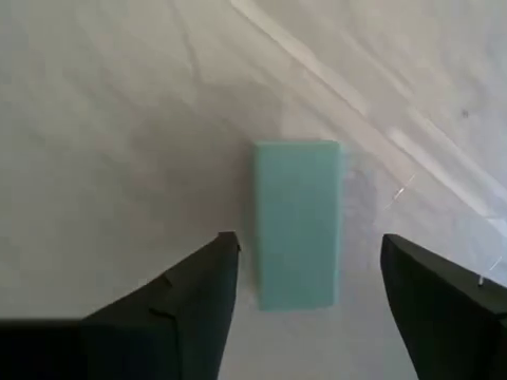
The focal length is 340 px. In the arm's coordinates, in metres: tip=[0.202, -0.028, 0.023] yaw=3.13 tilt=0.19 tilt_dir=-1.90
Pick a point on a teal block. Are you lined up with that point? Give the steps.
Teal block: pixel (299, 168)
Spot straight below the gripper: (308, 228)
Error right in the image ~ -0.004 m
Error up in the image ~ 0.023 m
Image right, in the arm's axes = (cos(yaw), sin(yaw)) = (cos(3.13), sin(3.13)) = (-1.000, 0.012)
Image up, in the arm's axes = (-sin(yaw), cos(yaw)) = (-0.012, -1.000)
Move = error right * image right + error up * image up = -0.004 * (-1.000, 0.012) + 0.023 * (-0.012, -1.000) = (0.004, -0.023) m
Target = tip + move = (0.202, -0.028) + (0.004, -0.023) = (0.206, -0.051) m
Distance to move = sqrt(0.004**2 + (-0.023)**2) = 0.023 m
Lined up (within 0.02 m)? 0.023 >= 0.02, so no
